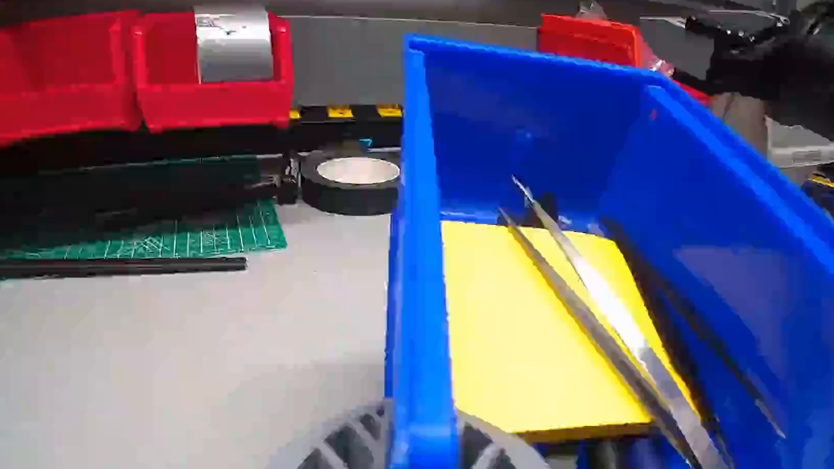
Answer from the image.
Q: With one ping from a sonar on the camera, would it pick up the echo off the grey tape roll at (232,36) after the one off the black tape roll at (347,181)?
A) no
B) yes
A: A
Q: If objects were handed over in order from the top of the image to the bottom, which of the black tape roll at (347,181) or the grey tape roll at (232,36) would be handed over first?
A) the black tape roll
B) the grey tape roll
A: B
Q: Would the NumPy slice img[:, :img.shape[1] // 2] include the grey tape roll at (232,36)?
A) yes
B) no
A: A
Q: If the grey tape roll at (232,36) were put where the black tape roll at (347,181) is and the black tape roll at (347,181) where the grey tape roll at (232,36) is, would the black tape roll at (347,181) be moving away from the camera?
A) yes
B) no
A: B
